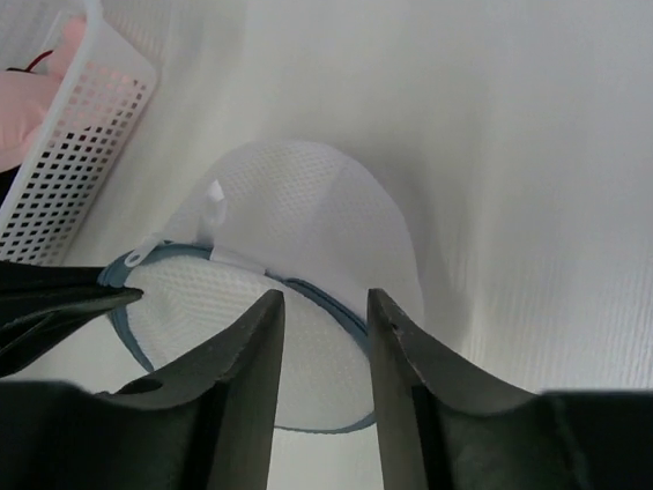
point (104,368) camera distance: 0.46 m
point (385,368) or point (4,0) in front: Point (385,368)
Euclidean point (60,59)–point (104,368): 0.34 m
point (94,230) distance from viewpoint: 0.48 m
